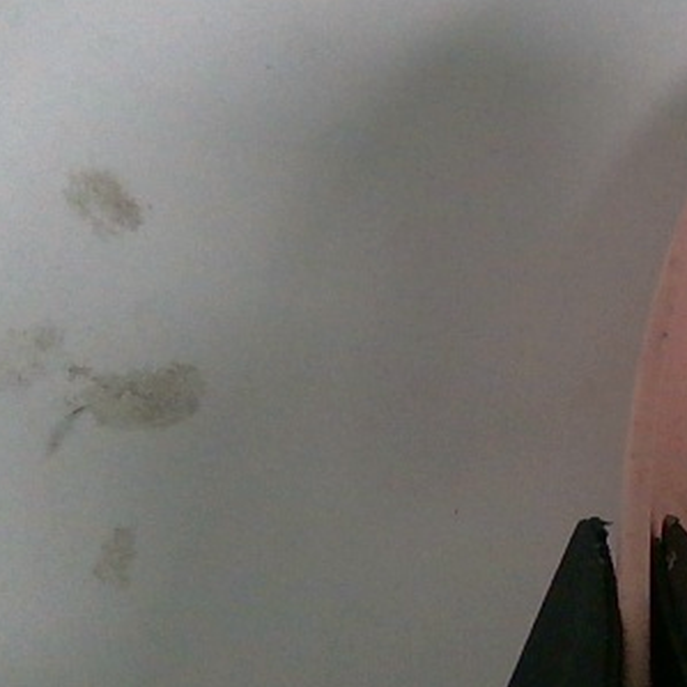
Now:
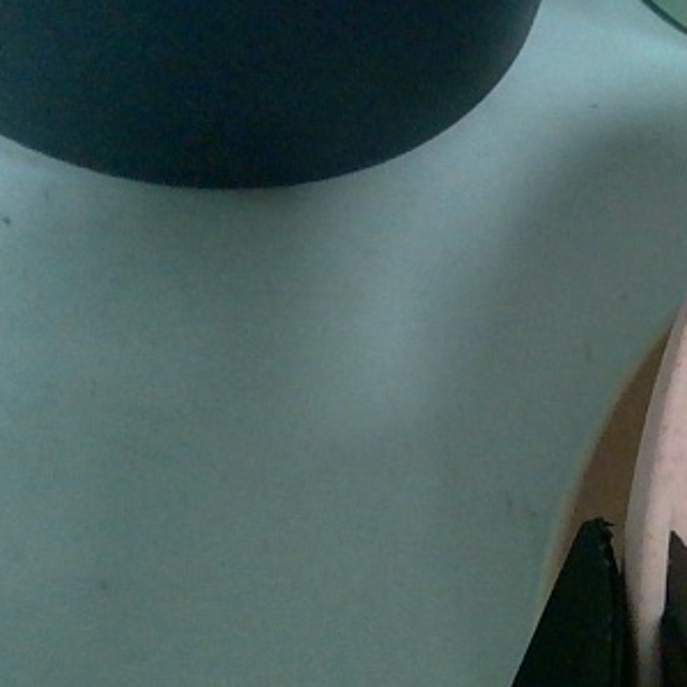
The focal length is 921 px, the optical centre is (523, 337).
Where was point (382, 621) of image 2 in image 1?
out of view
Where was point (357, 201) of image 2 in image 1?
out of view
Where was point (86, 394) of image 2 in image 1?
out of view
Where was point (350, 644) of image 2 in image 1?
out of view
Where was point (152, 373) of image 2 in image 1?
out of view
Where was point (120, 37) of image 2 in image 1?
out of view
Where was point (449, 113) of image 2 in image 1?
out of view
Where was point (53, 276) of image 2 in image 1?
out of view
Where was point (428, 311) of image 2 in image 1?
out of view
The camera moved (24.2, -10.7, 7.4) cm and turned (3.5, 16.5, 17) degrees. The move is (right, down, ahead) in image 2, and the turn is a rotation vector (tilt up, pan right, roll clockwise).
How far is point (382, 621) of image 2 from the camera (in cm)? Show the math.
Same point in image 1: out of view, so can't triangulate
Depth ≈ 16.3 cm
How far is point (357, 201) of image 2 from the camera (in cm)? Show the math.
Same point in image 1: out of view, so can't triangulate
Depth ≈ 20.3 cm
